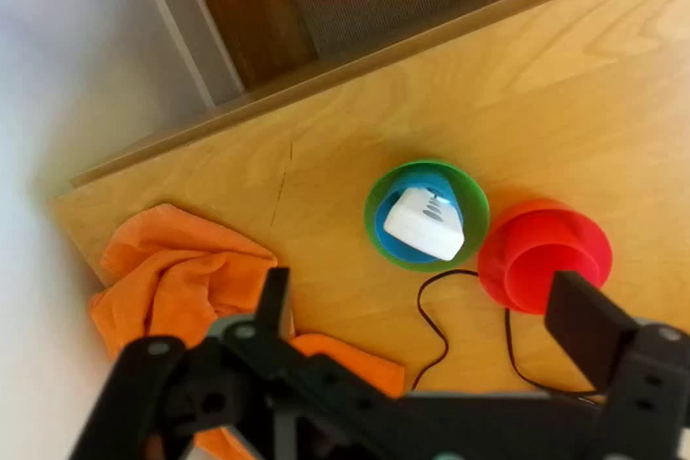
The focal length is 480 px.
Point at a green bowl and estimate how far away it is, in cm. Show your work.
Position in the image: (475, 215)
Edge pixels: (363, 215), (489, 215)
Span in the image = 489 - 363 = 126 px
Actual span ≈ 11.6 cm
Depth = focal length · actual span / span in the image = 480 · 11.6 / 126 = 44.2 cm
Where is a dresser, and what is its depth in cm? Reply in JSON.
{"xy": [558, 131], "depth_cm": 43.7}
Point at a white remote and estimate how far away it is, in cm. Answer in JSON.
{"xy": [425, 225], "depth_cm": 36.8}
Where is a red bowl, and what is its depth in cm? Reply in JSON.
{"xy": [493, 268], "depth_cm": 44.9}
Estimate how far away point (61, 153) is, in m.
0.721
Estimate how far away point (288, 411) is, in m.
0.093
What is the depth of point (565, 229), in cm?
41.2
